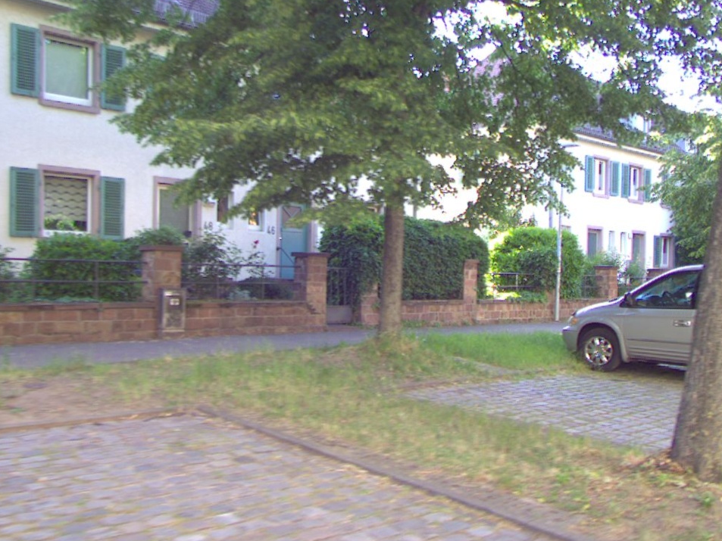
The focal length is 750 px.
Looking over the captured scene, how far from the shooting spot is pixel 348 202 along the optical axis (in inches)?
337

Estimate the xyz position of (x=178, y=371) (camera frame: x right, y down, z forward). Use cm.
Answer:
(-213, 113, 863)

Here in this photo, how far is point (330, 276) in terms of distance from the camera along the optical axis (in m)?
16.5

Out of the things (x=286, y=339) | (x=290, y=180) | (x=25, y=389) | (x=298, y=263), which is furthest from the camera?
(x=298, y=263)

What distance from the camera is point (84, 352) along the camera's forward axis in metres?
9.18

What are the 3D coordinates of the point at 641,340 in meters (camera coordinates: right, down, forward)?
(4.19, 1.02, 11.50)

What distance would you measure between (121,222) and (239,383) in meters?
9.04

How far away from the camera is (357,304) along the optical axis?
16.0 metres

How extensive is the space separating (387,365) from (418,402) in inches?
100

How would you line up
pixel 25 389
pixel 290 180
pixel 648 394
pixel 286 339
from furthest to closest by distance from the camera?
pixel 286 339
pixel 648 394
pixel 290 180
pixel 25 389

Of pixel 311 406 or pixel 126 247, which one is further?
pixel 126 247

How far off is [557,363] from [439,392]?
3.26 meters

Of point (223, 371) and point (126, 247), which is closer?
point (223, 371)

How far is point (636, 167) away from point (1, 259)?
88.7ft

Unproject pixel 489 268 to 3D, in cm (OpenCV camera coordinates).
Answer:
(319, -3, 1907)

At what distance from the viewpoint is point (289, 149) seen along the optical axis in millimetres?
9011

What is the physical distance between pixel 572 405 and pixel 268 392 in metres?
3.44

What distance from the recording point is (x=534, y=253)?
813 inches

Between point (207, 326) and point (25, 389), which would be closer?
point (25, 389)

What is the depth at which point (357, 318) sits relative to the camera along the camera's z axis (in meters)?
16.0

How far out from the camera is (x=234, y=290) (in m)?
14.9

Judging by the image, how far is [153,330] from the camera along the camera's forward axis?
1258 centimetres

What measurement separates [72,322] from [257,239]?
25.1 feet
